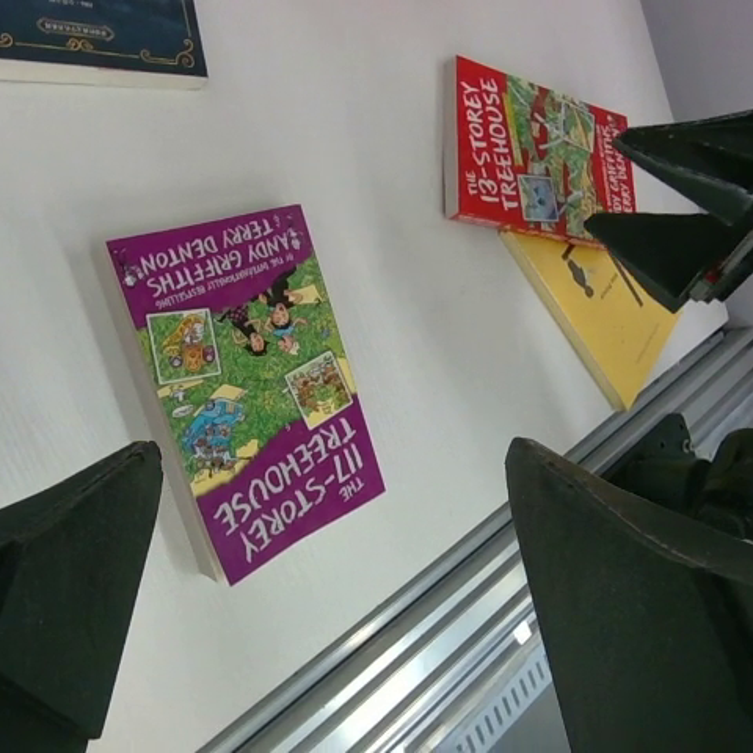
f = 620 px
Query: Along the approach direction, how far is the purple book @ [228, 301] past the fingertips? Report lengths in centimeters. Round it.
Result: 18 centimeters.
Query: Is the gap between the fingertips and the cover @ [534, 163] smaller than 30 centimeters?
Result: No.
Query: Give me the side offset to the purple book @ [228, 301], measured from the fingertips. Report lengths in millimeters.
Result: 61 millimeters to the left.
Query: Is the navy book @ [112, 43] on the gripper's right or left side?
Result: Left.
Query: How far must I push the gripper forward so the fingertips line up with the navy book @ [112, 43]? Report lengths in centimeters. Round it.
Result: 28 centimeters.
